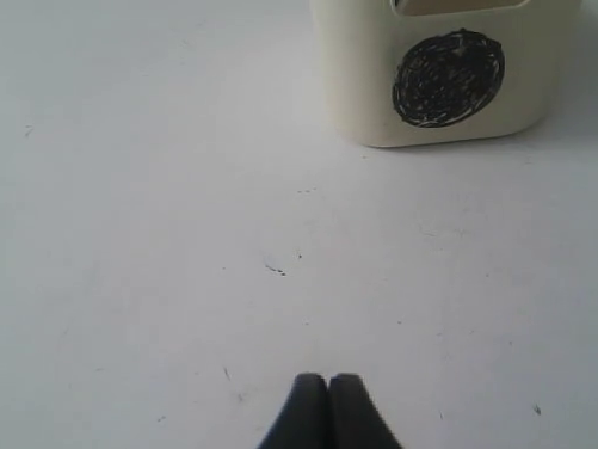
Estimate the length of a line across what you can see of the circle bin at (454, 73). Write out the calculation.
True span ≈ 14.6 cm
Edges: (324, 73), (558, 73)
Span in pixels = 558 - 324 = 234 px
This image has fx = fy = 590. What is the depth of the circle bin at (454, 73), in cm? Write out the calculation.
Depth = focal length · true span / span in pixels = 590 · 14.6 / 234 = 36.8 cm
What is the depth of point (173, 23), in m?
0.591
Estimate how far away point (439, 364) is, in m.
0.269
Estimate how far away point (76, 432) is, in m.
0.256
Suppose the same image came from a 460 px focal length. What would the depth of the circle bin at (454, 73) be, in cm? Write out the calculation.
Depth = focal length · true span / span in pixels = 460 · 14.6 / 234 = 28.7 cm
